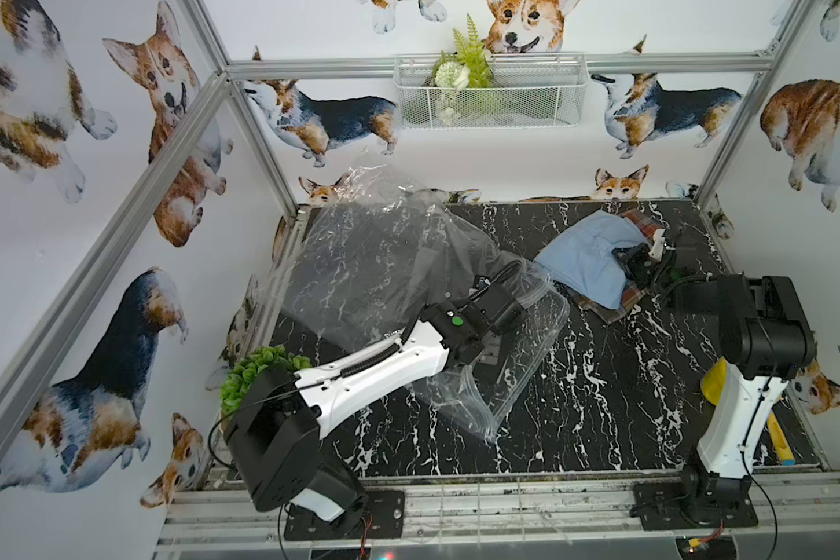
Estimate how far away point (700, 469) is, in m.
0.679
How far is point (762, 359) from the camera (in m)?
0.555
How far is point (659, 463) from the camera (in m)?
0.807
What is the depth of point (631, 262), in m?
0.949
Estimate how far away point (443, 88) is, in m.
0.857
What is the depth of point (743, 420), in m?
0.607
